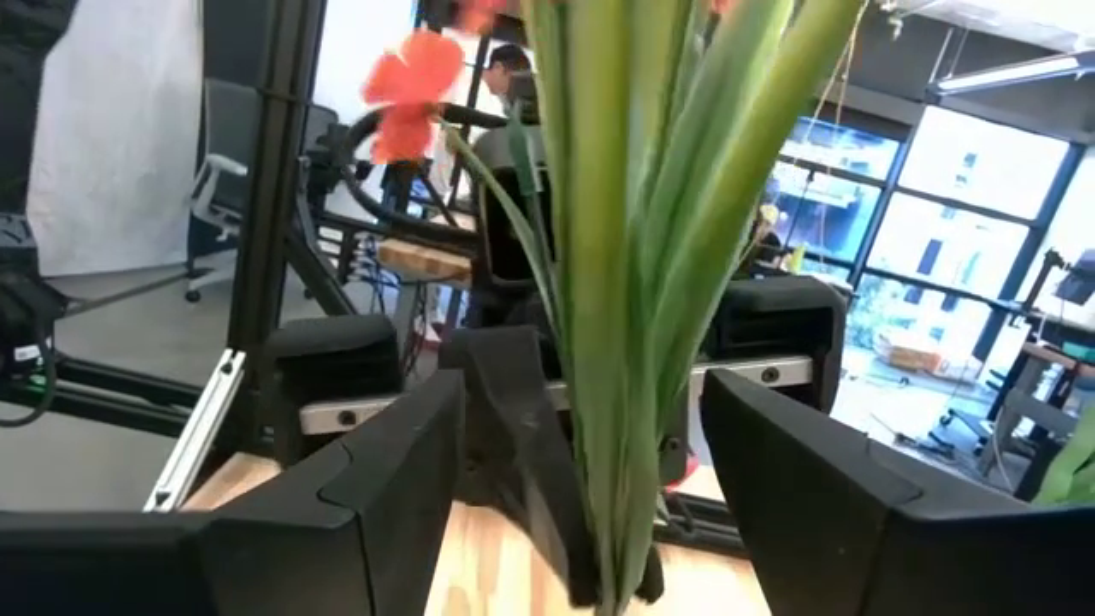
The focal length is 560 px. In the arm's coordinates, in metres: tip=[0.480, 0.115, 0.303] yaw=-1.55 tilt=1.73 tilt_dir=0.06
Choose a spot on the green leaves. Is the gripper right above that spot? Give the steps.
Green leaves: pixel (659, 257)
Spot straight below the gripper: (597, 396)
Error right in the image ≈ 0.003 m
Error up in the image ≈ -0.003 m
Image right, in the arm's axes = (cos(yaw), sin(yaw)) = (cos(-1.55), sin(-1.55)) = (0.021, -1.000)
Image up, in the arm's axes = (-sin(yaw), cos(yaw)) = (1.000, 0.021)
Move = error right × image right + error up × image up = 0.003 × (0.021, -1.000) + (-0.003) × (1.000, 0.021) = (-0.003, -0.003) m
Goal = tip + move = (0.480, 0.115) + (-0.003, -0.003) = (0.477, 0.112) m
Distance to move = √((-0.003)² + (-0.003)²) = 0.004 m
Lined up (within 0.02 m)? 0.004 < 0.02, so yes
